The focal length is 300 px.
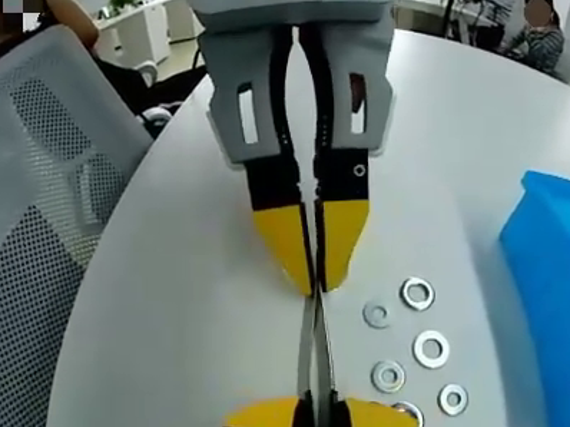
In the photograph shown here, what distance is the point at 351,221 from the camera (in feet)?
0.421

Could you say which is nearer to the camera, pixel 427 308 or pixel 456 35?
pixel 427 308

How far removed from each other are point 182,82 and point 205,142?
0.784m

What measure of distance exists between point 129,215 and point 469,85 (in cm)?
44.4

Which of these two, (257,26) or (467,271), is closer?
(257,26)

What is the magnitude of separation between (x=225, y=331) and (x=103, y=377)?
7.3cm

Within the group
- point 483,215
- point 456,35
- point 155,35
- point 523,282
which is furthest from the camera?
point 155,35

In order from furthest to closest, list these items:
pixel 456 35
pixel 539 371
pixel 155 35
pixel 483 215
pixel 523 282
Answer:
pixel 155 35 > pixel 456 35 > pixel 483 215 > pixel 523 282 > pixel 539 371

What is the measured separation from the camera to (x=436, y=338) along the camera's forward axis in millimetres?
124

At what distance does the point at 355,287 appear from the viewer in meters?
0.148

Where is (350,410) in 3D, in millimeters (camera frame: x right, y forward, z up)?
(21, 87, -68)

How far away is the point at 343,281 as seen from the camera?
138 mm

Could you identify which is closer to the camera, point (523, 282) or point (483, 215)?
point (523, 282)

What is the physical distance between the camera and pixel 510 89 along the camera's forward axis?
0.374 metres

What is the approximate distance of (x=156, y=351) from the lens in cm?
12.9

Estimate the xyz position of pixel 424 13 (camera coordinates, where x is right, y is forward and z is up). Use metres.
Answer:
(1.097, 2.004, 1.802)

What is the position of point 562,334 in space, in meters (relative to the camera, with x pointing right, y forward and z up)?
(0.135, 0.093, -0.054)

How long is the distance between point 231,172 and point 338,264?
0.379ft

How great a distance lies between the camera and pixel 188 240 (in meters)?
0.176

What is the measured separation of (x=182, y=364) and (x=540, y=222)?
19.8cm

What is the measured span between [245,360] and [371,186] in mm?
136

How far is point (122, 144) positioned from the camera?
23.8cm

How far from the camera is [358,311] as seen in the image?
13.8cm
